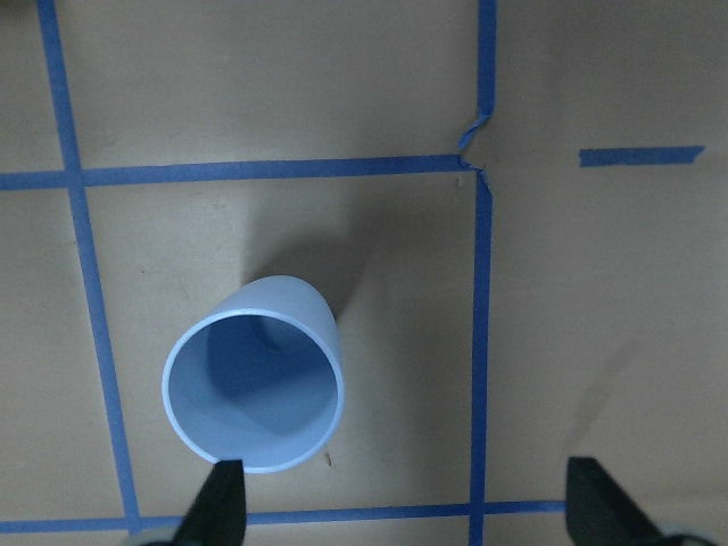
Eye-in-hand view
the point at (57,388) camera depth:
34.1 cm.
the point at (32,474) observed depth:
35.7 cm.
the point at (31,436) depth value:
34.9 cm.
